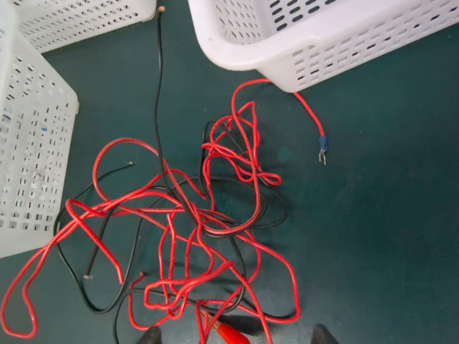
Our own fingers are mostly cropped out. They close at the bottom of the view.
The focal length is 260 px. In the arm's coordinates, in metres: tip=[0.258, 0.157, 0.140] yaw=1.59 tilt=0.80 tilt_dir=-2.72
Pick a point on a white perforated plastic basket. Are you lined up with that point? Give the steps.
White perforated plastic basket: at (72, 7)
Going straight down, the gripper lands at: (292, 298)
Error right in the image ≈ -0.218 m
Error up in the image ≈ 0.293 m
Image right, in the arm's axes = (cos(yaw), sin(yaw)) = (cos(1.59), sin(1.59)) = (-0.019, 1.000)
Image up, in the arm's axes = (-sin(yaw), cos(yaw)) = (-1.000, -0.019)
Move = error right × image right + error up × image up = -0.218 × (-0.019, 1.000) + 0.293 × (-1.000, -0.019) = (-0.289, -0.224) m
Goal = tip + move = (0.258, 0.157) + (-0.289, -0.224) = (-0.031, -0.067) m
Length of the move = √((-0.289)² + (-0.224)²) = 0.366 m
Lined up (within 0.02 m)? 0.366 ≥ 0.02, so no
